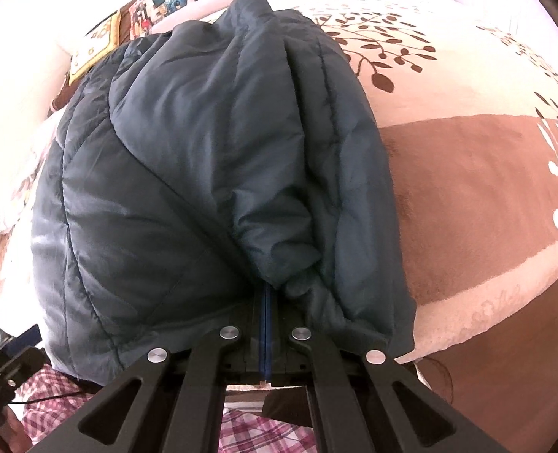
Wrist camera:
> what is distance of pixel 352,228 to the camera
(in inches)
Approx. 3.9 in.
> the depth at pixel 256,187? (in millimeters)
Approx. 98 mm.
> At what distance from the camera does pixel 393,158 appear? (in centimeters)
Approx. 16.7 cm.
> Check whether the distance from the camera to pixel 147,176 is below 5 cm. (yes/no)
No.
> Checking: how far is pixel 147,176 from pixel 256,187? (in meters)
Approx. 0.058 m.
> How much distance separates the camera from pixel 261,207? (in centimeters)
Approx. 9.8 cm.
